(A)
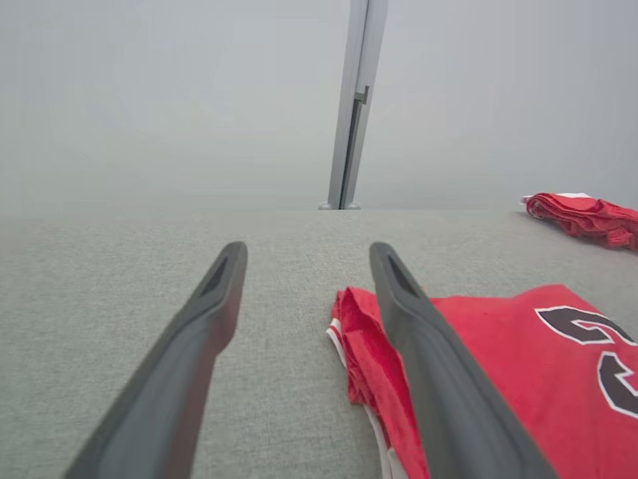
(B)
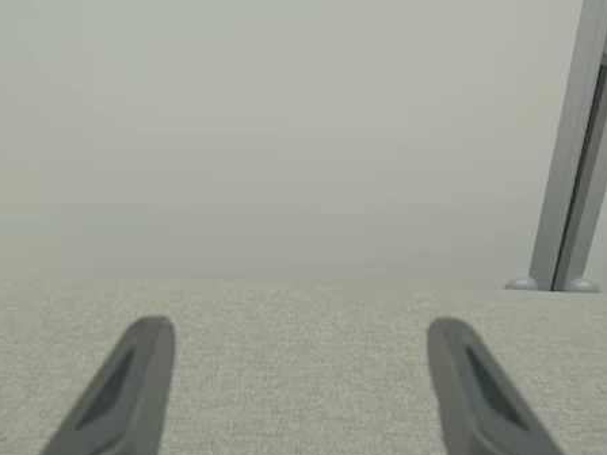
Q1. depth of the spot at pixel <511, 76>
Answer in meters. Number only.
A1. 0.693

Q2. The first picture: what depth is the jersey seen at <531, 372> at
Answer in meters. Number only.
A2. 0.196

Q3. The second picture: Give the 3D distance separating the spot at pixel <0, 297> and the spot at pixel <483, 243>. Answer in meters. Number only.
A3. 0.516

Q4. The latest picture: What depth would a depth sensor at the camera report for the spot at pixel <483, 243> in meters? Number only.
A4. 0.761

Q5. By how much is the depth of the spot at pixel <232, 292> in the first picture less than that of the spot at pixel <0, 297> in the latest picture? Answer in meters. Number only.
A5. 0.371

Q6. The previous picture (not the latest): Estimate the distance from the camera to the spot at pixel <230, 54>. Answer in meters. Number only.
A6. 0.585

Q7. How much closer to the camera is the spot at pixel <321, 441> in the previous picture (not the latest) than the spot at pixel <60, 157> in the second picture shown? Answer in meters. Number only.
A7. 0.569

